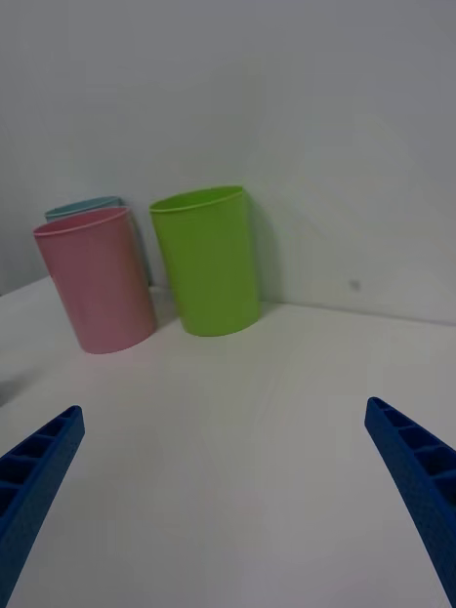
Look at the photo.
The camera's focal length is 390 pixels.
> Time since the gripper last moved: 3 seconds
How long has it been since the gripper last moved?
It has been 3 seconds since the gripper last moved.
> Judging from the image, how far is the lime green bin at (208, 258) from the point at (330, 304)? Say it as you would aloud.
Nine inches.
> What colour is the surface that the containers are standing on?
White
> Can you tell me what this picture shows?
Three plastic bins, one pink, one green and one light blue, stand on a white surface against a pale wall, with blue gripper fingers at the lower edges.
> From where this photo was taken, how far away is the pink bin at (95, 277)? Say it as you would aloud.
Twenty-three inches.
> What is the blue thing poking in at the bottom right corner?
A gripper finger
